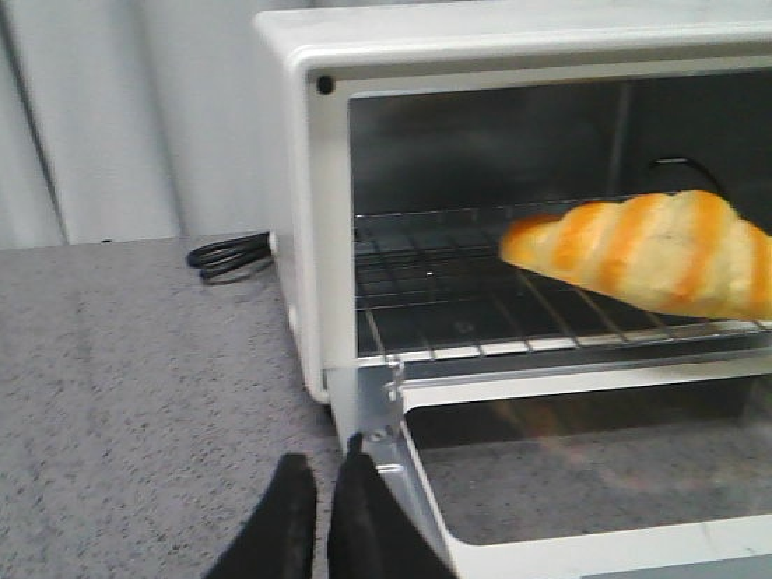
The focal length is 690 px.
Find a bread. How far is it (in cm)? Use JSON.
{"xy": [646, 252], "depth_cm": 32.6}
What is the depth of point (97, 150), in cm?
60.4
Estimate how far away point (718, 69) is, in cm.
31.1
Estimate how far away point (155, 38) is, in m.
0.59
